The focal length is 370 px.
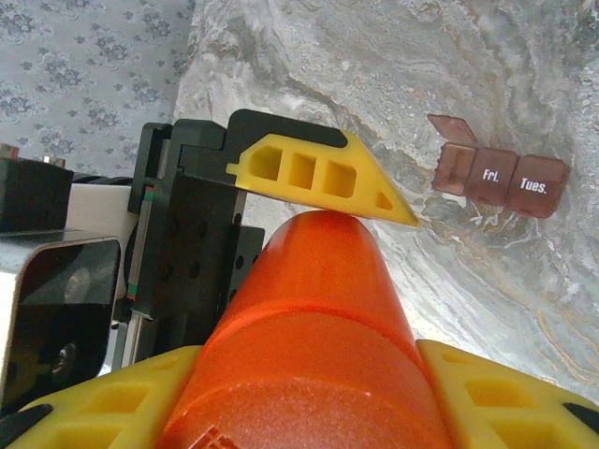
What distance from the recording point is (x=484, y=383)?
70 millimetres

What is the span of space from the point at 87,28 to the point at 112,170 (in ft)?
0.792

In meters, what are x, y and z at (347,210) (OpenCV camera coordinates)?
(0.015, -0.005, 0.118)

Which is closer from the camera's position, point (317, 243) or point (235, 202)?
point (317, 243)

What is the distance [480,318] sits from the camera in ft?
0.952

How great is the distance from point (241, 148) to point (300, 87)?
33.4 centimetres

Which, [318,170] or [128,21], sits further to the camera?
[128,21]

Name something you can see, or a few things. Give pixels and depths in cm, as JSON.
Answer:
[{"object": "bottle", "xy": [318, 282], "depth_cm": 8.2}, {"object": "containers", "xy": [501, 179], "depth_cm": 25.5}]

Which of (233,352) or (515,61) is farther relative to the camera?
(515,61)

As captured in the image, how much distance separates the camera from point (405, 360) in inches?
2.74

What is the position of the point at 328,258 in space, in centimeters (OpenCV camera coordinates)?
(0.7, 0.9, 9.4)

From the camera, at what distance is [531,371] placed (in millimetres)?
266

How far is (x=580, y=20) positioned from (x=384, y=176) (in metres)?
0.234

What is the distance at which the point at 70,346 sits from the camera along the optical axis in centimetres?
9.0

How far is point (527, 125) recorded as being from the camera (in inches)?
10.35

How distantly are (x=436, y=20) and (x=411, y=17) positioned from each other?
2.6 cm

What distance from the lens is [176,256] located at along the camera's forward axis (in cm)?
13.5

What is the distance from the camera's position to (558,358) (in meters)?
0.253
